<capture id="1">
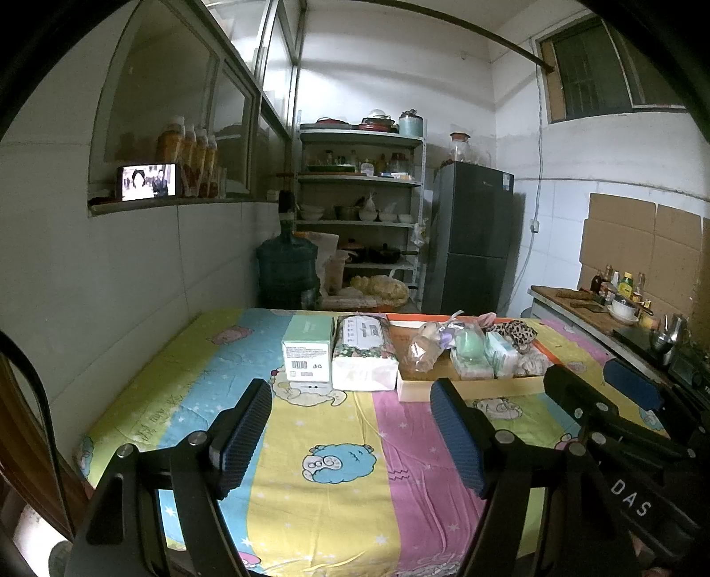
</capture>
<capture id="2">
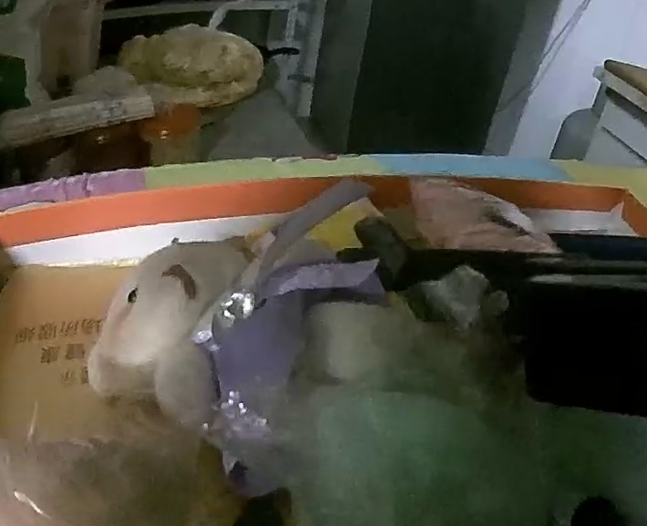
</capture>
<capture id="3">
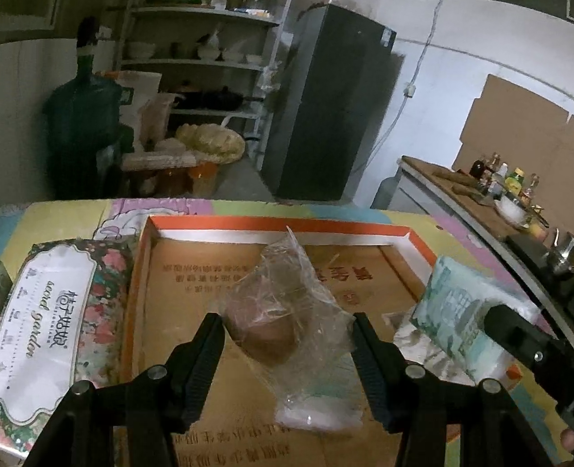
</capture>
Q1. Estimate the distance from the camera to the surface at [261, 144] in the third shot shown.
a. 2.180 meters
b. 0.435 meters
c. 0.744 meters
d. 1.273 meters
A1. a

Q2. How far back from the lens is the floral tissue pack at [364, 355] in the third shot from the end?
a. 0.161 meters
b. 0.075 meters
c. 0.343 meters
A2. c

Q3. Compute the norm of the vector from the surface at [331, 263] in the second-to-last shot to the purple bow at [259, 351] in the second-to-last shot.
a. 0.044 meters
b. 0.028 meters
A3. b

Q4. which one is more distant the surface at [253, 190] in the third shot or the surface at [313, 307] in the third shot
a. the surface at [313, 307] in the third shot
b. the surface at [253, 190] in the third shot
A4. b

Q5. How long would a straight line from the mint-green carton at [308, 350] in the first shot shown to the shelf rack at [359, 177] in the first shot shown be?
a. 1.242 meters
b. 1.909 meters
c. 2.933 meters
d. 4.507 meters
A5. b

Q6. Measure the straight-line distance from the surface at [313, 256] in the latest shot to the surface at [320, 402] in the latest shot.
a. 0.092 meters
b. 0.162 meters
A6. b

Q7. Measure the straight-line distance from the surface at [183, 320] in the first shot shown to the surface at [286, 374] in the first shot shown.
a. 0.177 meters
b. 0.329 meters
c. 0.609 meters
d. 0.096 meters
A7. b

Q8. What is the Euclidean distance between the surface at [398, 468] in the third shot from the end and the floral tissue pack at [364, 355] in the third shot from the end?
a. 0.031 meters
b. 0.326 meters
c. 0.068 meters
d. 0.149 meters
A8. d

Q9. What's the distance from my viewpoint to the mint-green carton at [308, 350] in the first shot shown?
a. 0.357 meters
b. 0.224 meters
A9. a

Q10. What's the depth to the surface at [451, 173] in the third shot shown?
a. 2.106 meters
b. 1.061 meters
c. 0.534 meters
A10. b

